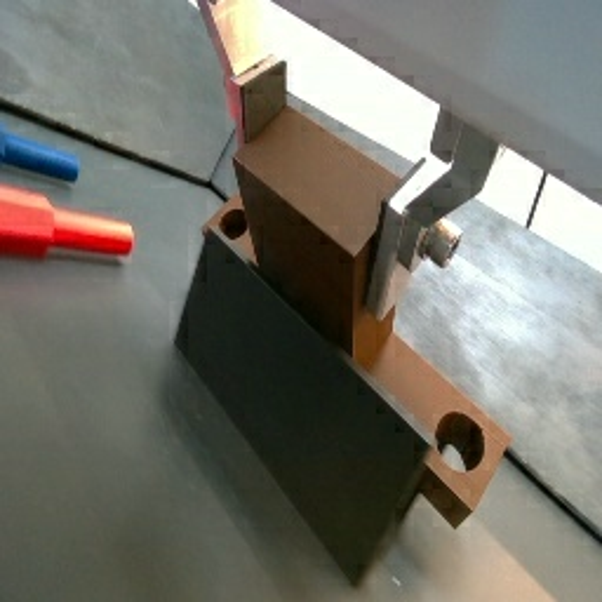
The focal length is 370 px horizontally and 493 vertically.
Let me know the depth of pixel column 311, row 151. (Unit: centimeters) It's about 14 cm away.
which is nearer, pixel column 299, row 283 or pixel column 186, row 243 Pixel column 299, row 283 is closer.
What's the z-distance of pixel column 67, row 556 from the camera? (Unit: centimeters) It's about 9 cm away.
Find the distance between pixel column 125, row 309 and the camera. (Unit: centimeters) I'd estimate 19 cm.
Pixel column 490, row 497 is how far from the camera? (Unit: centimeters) About 24 cm.
